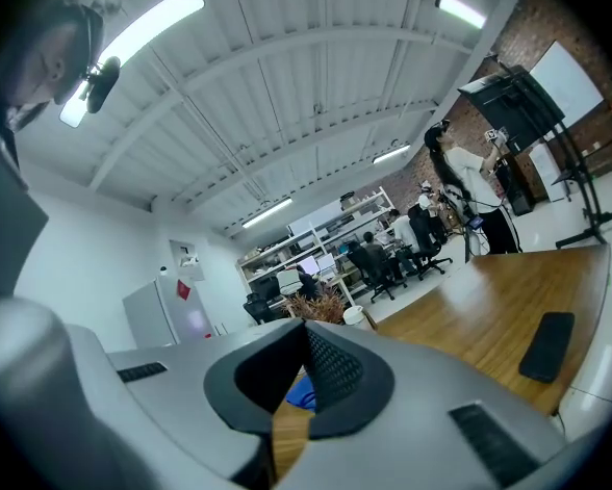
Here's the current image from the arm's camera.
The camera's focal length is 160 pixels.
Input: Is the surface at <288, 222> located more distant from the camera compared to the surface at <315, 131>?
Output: Yes
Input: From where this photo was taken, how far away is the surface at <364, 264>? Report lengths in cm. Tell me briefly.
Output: Roughly 241 centimetres from the viewpoint.
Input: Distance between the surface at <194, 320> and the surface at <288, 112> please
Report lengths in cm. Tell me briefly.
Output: Roughly 255 centimetres.
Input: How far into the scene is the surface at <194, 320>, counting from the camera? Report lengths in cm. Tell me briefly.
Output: About 117 centimetres from the camera.
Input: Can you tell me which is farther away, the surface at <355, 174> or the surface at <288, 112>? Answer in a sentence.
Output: I think the surface at <355, 174>.
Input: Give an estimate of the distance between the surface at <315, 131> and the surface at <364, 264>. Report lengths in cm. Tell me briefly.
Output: Close to 226 centimetres.
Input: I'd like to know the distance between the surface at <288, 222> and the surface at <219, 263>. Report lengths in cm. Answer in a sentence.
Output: It comes to 203 centimetres.
